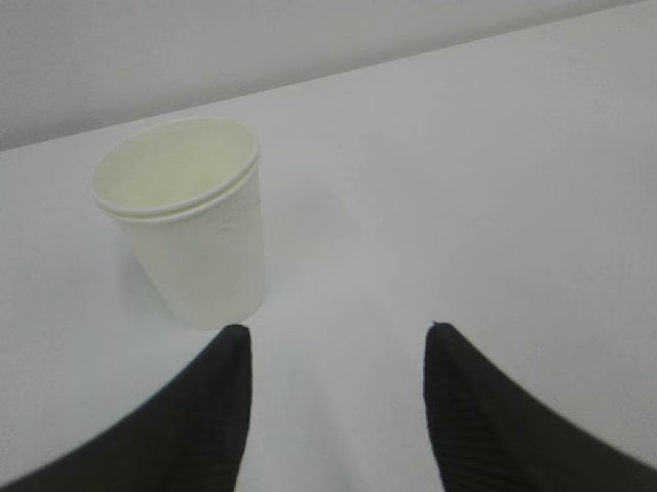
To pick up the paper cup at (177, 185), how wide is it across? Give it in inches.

Around 2.2 in across.

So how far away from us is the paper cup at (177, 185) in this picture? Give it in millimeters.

233 mm, roughly.

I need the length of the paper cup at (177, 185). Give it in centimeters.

About 9.4 cm, I think.

